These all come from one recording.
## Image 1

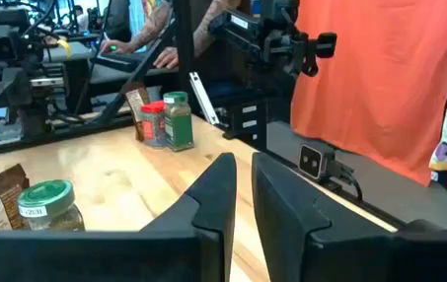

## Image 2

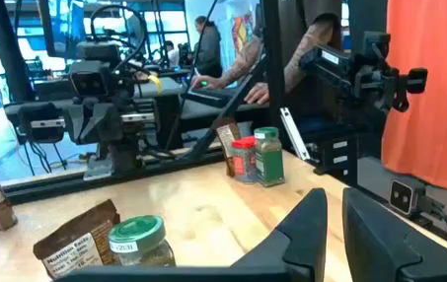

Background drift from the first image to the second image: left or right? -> right
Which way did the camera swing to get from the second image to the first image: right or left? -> right
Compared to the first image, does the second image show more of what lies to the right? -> no
